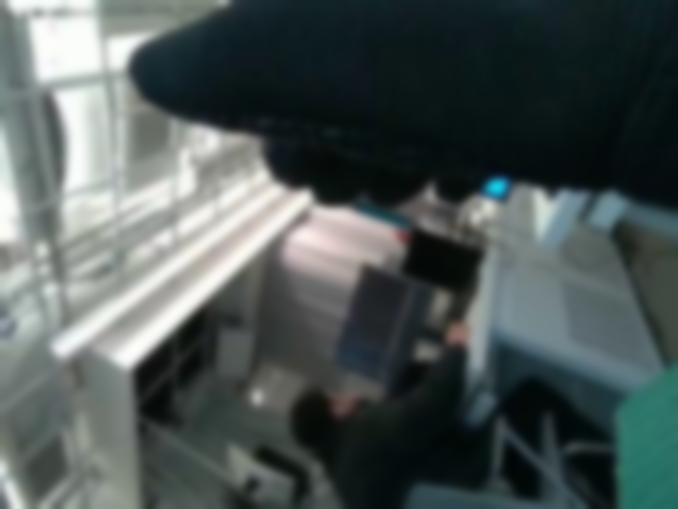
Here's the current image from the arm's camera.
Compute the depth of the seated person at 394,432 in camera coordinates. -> 1210mm
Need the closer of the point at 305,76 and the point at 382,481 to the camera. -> the point at 305,76
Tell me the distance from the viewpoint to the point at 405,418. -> 1221mm
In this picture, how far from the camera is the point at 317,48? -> 64mm
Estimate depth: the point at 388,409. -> 1261mm
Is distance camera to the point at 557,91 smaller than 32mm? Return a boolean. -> false
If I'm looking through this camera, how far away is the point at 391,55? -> 61mm
